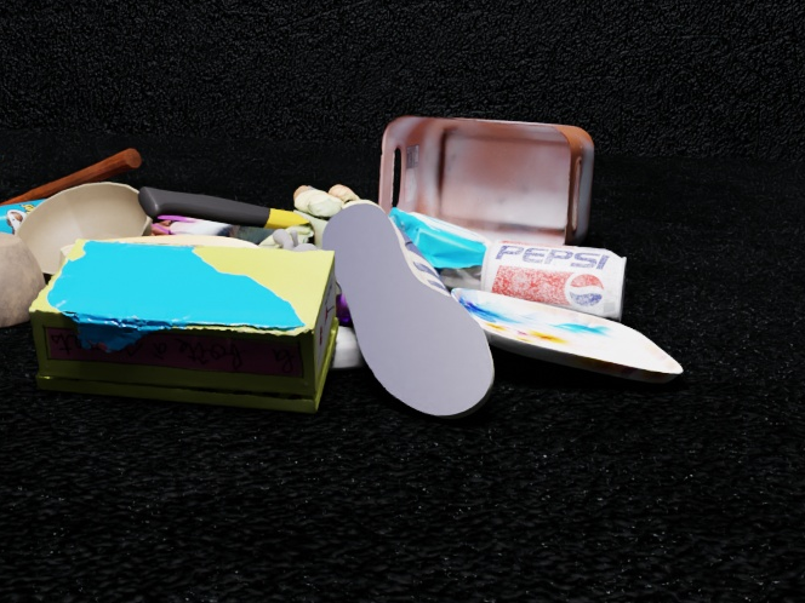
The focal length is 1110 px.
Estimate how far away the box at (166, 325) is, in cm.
86.7
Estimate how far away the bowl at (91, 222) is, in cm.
121.7
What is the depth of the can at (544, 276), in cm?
112.0
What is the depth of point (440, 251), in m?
1.244
